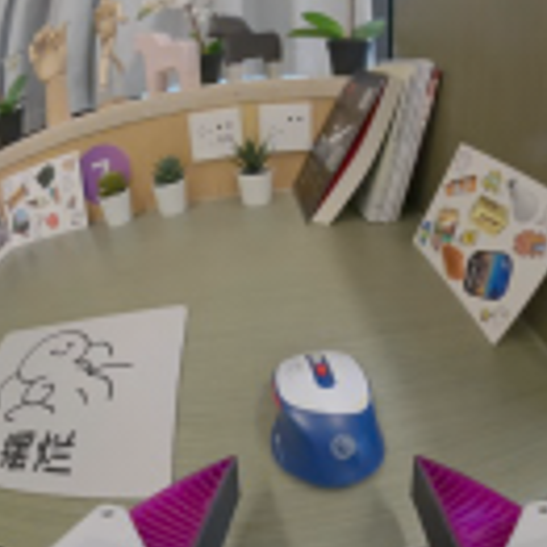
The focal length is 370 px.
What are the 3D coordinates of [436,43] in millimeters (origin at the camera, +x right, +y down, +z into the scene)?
(208, -330, 394)

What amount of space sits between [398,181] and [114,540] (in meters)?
0.511

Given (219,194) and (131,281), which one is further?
(219,194)

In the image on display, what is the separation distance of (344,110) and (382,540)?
1.796 feet

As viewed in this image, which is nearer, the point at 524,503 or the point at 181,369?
the point at 524,503

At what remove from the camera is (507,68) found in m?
0.273

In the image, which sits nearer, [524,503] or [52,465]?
[524,503]

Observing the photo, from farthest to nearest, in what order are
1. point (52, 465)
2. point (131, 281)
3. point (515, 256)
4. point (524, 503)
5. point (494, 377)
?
point (131, 281) → point (515, 256) → point (494, 377) → point (52, 465) → point (524, 503)

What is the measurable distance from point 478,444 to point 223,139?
0.578 m

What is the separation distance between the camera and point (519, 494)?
0.162 metres

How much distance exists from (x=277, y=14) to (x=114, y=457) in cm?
102.5

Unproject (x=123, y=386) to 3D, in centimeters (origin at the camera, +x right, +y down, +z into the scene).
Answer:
(-13.1, 9.1, 28.4)

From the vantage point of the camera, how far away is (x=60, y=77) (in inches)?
22.01

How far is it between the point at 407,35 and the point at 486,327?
1.550 feet

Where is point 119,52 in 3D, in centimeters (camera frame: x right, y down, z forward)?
(-42.5, -59.8, 76.3)

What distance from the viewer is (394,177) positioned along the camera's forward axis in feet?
1.590

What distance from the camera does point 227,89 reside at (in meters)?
0.566

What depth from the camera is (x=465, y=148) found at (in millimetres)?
383

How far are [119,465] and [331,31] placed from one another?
0.717 metres

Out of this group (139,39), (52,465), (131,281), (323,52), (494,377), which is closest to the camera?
(52,465)

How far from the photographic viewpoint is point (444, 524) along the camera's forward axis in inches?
3.25

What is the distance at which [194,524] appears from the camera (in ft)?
0.314

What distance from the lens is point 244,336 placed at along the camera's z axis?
0.329 m
